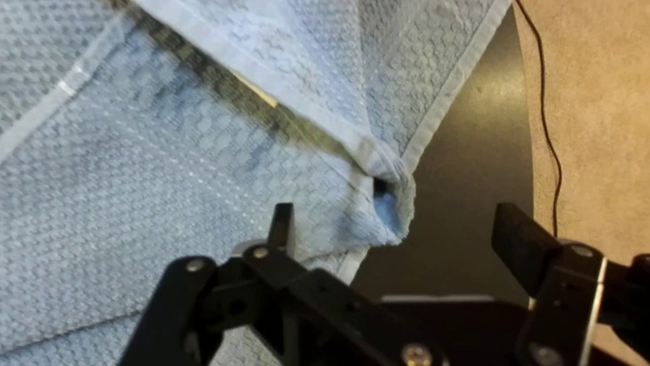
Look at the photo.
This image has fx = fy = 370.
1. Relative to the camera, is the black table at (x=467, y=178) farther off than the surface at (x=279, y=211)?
Yes
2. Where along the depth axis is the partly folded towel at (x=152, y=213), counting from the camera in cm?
18.0
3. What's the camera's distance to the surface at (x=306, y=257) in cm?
21.0
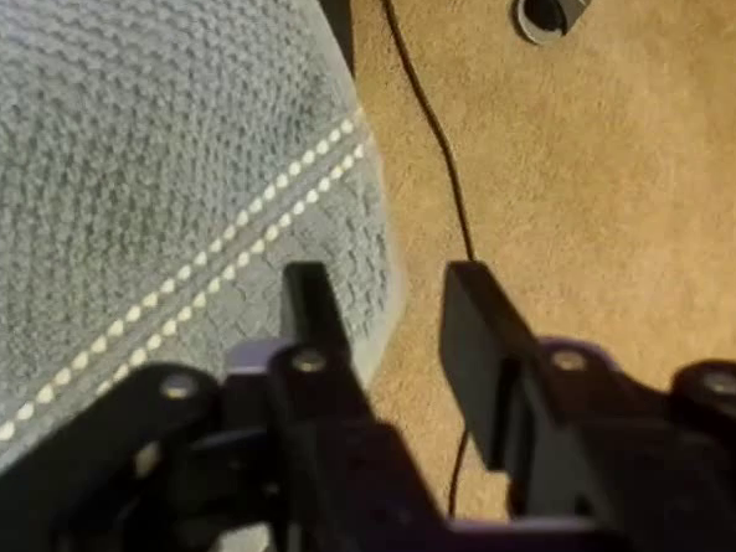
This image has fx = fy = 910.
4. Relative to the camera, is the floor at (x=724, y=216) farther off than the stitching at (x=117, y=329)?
Yes
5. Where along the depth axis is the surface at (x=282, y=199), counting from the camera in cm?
24.0
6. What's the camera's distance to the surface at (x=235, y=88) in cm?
23.0
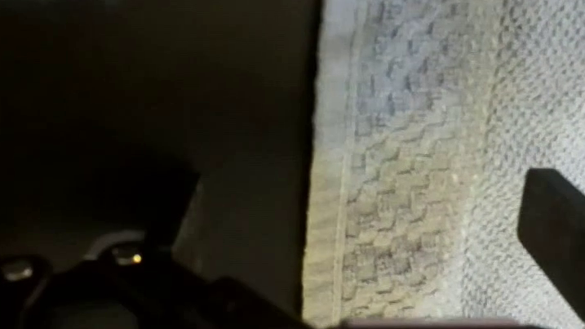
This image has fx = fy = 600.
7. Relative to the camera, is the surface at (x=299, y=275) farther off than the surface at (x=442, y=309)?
No
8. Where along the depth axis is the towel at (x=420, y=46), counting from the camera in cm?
17.6
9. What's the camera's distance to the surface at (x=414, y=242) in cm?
20.2
